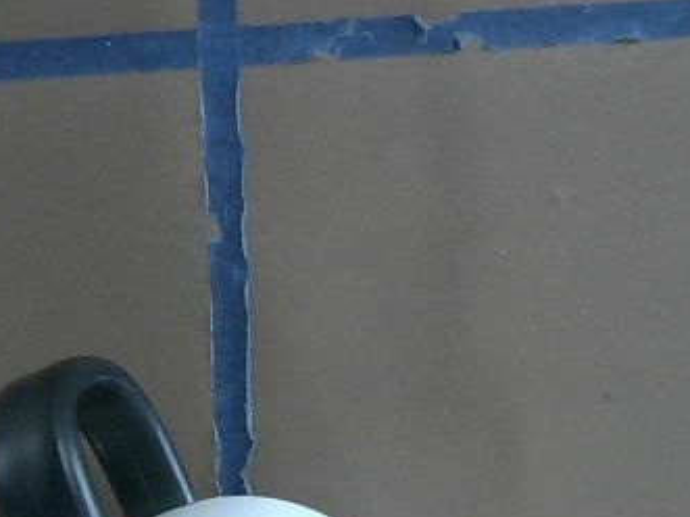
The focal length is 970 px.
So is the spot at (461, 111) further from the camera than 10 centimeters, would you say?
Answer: Yes.
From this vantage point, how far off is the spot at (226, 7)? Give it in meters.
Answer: 0.241 meters.
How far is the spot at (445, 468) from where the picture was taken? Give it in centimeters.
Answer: 22.6 centimeters.
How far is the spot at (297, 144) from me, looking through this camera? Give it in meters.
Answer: 0.237 meters.
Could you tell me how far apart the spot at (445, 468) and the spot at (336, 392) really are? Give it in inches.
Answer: 1.2 inches.
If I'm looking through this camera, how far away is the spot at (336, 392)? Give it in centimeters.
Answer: 23.0 centimeters.
